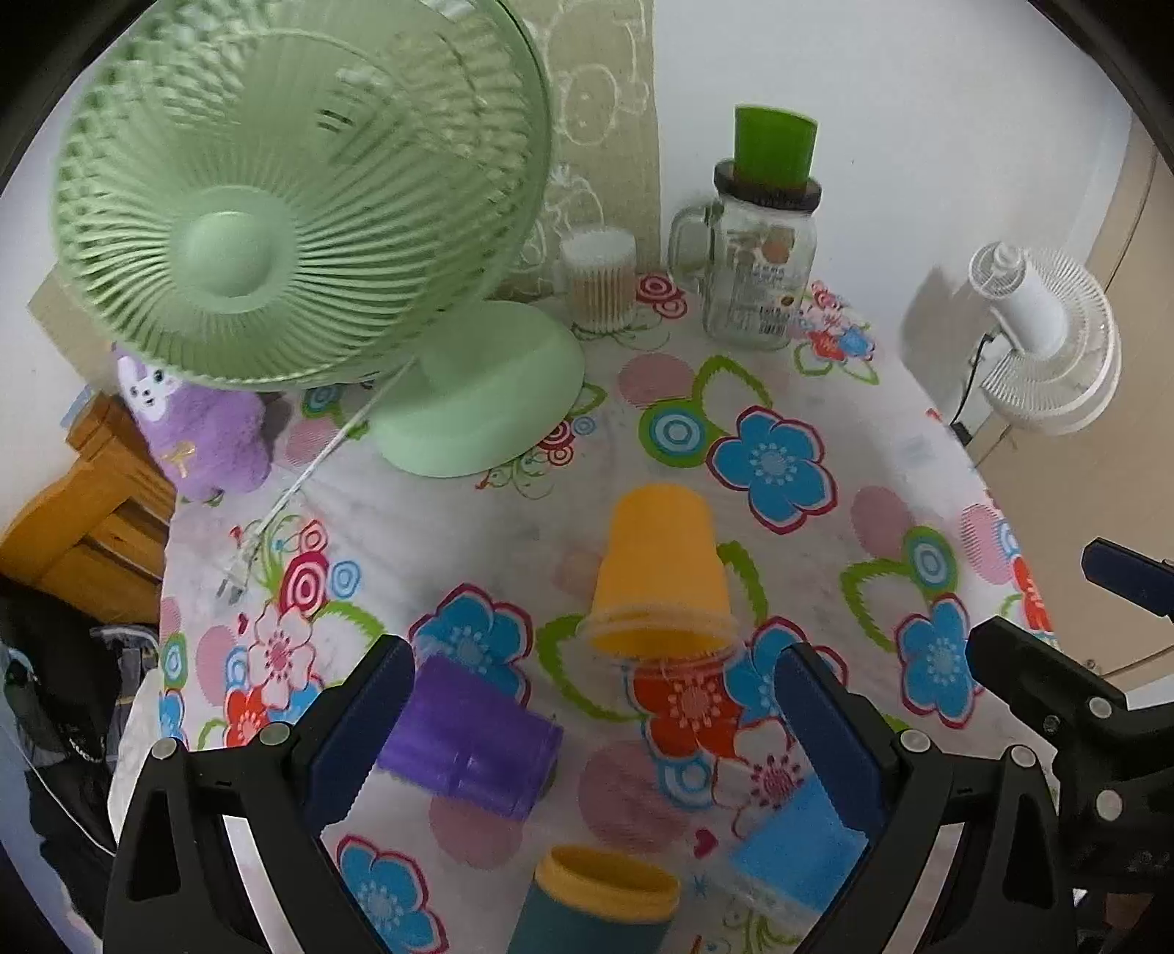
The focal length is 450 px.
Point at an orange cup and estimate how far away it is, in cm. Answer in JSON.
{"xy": [660, 573], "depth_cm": 18.6}
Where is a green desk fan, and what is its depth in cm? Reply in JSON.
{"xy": [293, 219], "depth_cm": 9.1}
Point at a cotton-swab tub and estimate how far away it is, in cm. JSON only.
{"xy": [599, 279], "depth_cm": 30.3}
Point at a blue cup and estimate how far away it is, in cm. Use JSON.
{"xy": [785, 843], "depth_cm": 13.9}
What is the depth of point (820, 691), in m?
0.085
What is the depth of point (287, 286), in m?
0.111
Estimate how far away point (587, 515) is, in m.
0.273
